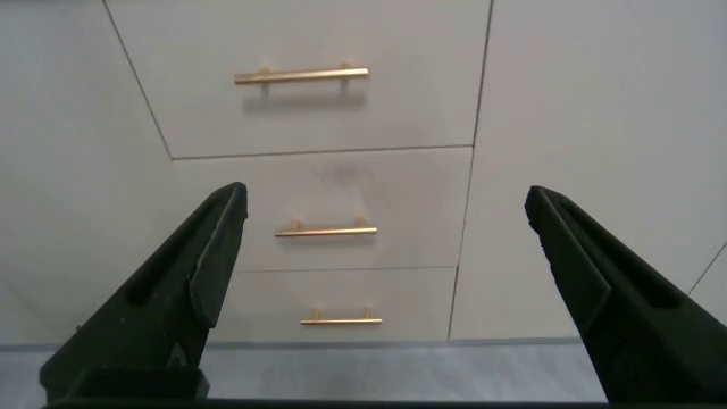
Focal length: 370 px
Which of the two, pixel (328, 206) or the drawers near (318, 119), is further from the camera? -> pixel (328, 206)
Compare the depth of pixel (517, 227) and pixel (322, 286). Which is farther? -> pixel (322, 286)
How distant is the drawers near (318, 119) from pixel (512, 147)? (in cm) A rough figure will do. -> around 24 centimetres
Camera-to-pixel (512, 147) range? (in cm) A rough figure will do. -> around 44 centimetres
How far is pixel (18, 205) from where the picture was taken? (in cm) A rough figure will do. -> around 54 centimetres
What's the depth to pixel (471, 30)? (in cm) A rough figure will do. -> around 36 centimetres
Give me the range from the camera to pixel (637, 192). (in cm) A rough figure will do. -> around 48 centimetres
